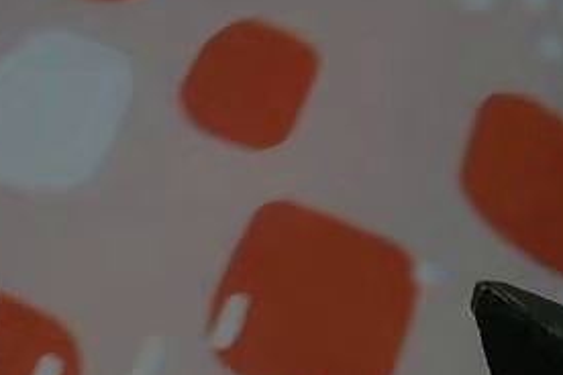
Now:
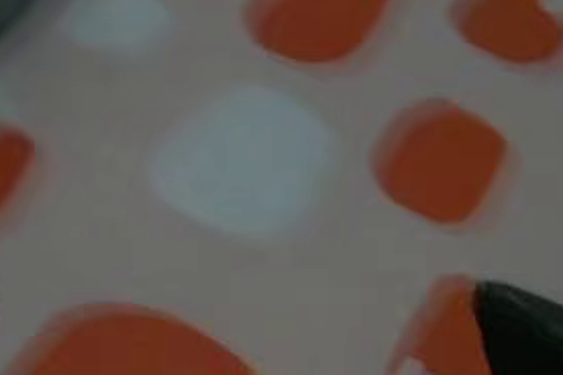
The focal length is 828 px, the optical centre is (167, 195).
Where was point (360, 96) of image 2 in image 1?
[165, 27]
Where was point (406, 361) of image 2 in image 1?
[231, 298]
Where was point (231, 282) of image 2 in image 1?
[42, 242]
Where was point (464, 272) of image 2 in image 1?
[281, 196]
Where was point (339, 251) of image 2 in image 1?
[152, 194]
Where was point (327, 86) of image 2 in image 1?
[130, 21]
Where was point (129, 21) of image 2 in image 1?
out of view
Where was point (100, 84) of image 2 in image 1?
out of view
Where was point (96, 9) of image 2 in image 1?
out of view
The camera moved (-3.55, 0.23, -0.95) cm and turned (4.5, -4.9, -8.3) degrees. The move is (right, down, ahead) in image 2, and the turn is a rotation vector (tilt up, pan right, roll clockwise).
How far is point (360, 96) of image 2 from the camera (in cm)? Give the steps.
In image 1: (165, 27)
Lens distortion: small
With the camera's turn undone = (165, 27) rotated by (-4.5, 4.9, 8.3) degrees = (255, 100)
Shift in x = 255 − 360 = -105 px
Pixels from centre = 255 − 167 = 88 px
Depth = (focal length × move right − pixels from centre × move ahead) ÷ shift = (828 × (-3.55) − 88 × (-0.95)) ÷ (-105) = (-2939.4 − (-83.6)) ÷ (-105) = -2855.8 ÷ (-105) = 27.2 cm
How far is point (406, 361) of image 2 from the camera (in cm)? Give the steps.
In image 1: (231, 298)
Lens distortion: small
With the camera's turn undone = (231, 298) rotated by (-4.5, 4.9, 8.3) degrees = (283, 380)
Shift in x = 283 − 406 = -123 px
Pixels from centre = 283 − 167 = 116 px
Depth = (focal length × move right − pixels from centre × move ahead) ÷ shift = (828 × (-3.55) − 116 × (-0.95)) ÷ (-123) = (-2939.4 − (-110.2)) ÷ (-123) = -2829.2 ÷ (-123) = 23.0 cm
